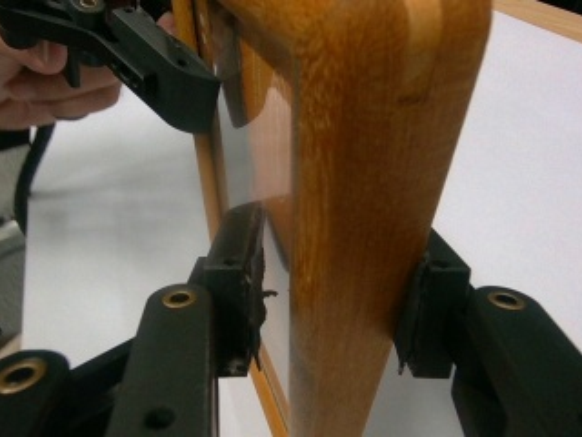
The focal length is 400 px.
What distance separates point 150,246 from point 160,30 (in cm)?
17.2

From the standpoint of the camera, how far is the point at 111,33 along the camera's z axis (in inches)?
4.90

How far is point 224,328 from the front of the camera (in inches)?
2.85

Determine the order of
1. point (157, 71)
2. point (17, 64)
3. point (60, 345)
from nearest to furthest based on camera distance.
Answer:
point (157, 71) → point (17, 64) → point (60, 345)

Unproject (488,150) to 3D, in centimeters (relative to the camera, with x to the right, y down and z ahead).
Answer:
(14.3, -4.9, 28.9)

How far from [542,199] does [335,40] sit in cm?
25.5

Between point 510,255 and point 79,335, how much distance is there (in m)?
0.250

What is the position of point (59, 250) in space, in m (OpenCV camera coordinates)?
(-0.162, 0.022, 0.270)

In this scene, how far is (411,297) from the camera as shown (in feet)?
0.254

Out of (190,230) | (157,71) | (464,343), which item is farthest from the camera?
(190,230)

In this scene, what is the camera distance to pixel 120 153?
34.2 centimetres

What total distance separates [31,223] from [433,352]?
1.026 feet

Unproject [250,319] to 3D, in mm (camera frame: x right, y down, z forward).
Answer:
(-8, 19, 73)

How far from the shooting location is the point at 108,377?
62mm

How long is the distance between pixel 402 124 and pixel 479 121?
0.297 meters

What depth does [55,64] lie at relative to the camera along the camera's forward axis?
156 mm

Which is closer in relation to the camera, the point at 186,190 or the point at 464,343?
the point at 464,343

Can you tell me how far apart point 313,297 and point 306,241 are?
12 mm

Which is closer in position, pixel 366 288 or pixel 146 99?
pixel 366 288

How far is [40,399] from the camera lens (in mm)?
49

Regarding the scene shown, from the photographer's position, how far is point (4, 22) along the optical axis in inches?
4.69

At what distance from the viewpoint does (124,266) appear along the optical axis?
0.832ft
